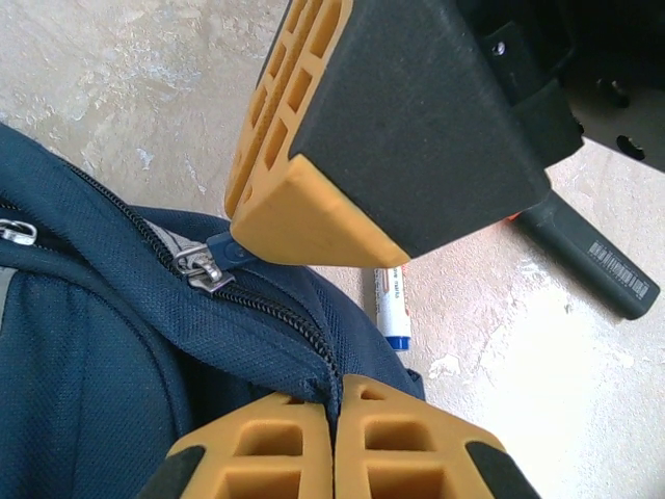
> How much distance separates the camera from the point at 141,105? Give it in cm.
roughly 21.3 cm
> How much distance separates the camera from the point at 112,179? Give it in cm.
roughly 19.7 cm
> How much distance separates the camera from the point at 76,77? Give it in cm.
roughly 21.5 cm
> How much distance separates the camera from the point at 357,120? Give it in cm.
roughly 6.6 cm
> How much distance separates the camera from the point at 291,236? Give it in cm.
roughly 8.7 cm
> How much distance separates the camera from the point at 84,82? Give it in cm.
roughly 21.5 cm
